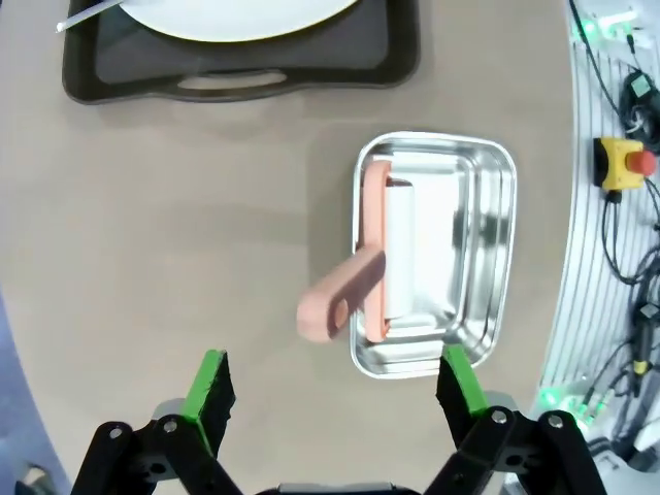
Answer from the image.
1. How far does the surface at [513, 29] lie from the point of view of this shot (cm)? A rough figure will do. Don't use digits.
twenty-eight centimetres
2. The surface at [581, 312] or the surface at [285, 395]: which one is farther away from the camera?
the surface at [581, 312]
3. Give me the range from the camera to the surface at [203, 125]. (Unit: cm) A rough figure will do. Don't use digits.
twenty-eight centimetres
